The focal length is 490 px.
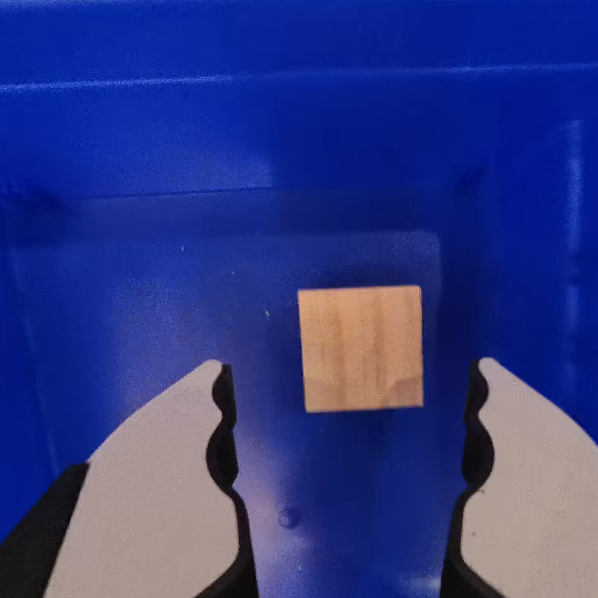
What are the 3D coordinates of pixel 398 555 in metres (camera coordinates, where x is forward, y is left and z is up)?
(0.191, -0.043, -0.112)

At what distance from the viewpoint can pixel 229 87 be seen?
12.8cm

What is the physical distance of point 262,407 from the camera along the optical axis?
196mm

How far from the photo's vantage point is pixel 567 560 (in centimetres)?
6.1

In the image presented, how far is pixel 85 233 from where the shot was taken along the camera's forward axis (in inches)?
7.94

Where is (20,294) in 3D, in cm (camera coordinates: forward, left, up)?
(20.1, 10.2, -0.2)

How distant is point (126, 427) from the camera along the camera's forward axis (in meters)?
0.100

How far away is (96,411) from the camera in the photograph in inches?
7.86

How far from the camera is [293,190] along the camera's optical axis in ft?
0.649

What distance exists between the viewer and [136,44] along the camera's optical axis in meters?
0.112

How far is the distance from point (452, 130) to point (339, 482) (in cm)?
13.5

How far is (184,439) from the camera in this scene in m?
0.095

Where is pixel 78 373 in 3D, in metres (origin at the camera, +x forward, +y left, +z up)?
(0.200, 0.084, -0.032)
